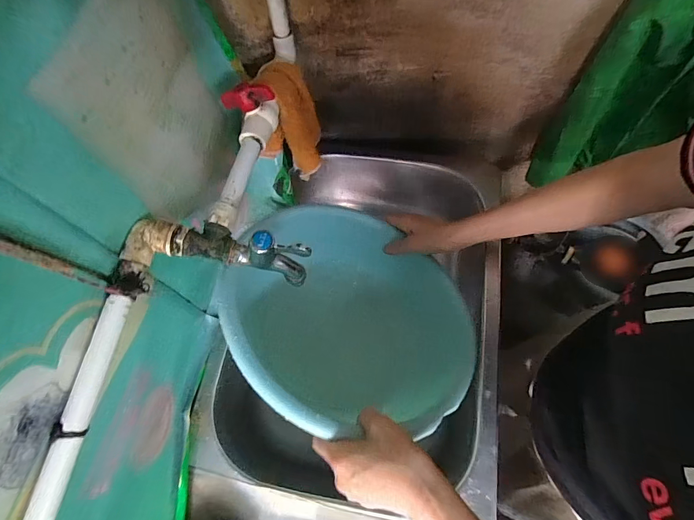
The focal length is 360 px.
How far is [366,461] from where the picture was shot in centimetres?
30.9

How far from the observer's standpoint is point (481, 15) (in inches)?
18.15

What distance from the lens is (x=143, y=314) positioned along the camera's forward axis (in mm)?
356

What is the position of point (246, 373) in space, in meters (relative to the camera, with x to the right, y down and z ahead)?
(-0.098, 0.111, 0.349)

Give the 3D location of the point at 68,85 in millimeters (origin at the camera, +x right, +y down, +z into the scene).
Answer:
(-197, -124, 254)

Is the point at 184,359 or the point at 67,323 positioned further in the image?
the point at 184,359

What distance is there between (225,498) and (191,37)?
20.96 inches

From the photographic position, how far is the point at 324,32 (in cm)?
47.6

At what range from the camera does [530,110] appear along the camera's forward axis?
1.985 feet

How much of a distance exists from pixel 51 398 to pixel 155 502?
0.212 m

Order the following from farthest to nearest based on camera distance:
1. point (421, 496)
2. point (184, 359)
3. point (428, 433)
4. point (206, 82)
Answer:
point (184, 359)
point (206, 82)
point (428, 433)
point (421, 496)

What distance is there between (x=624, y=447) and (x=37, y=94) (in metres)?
0.442

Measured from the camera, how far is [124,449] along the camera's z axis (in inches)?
14.62

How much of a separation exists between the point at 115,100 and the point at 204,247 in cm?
14.0

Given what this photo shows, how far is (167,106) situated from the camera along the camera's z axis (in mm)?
369

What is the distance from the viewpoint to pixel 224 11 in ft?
1.479

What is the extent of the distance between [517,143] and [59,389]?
756mm

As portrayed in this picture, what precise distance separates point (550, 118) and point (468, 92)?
16.7cm

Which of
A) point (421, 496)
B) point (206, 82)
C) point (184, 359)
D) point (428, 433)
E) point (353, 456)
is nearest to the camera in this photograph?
point (421, 496)

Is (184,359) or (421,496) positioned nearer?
(421,496)

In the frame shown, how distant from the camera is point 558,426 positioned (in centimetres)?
37.2

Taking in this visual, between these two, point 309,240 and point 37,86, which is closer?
point 37,86

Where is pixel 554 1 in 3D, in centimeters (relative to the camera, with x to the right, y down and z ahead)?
(25.8, -32.2, 44.5)
